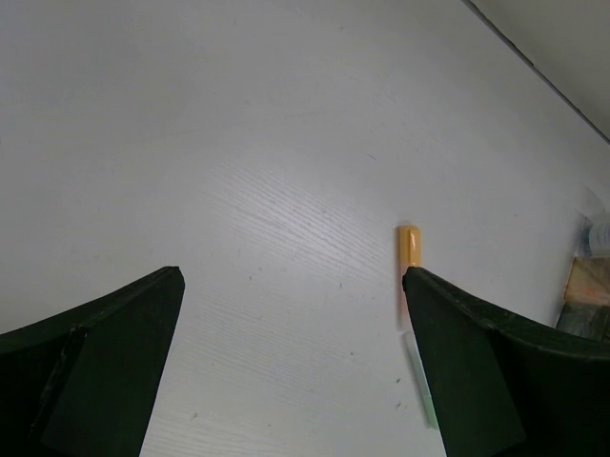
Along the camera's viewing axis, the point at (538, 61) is 561 millimetres out.
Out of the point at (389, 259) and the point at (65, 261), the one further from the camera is the point at (389, 259).
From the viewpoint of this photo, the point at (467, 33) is 493 millimetres away.
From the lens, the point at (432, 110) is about 457 millimetres away.
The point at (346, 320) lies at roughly 389 millimetres from the camera.
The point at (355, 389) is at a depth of 389 millimetres.
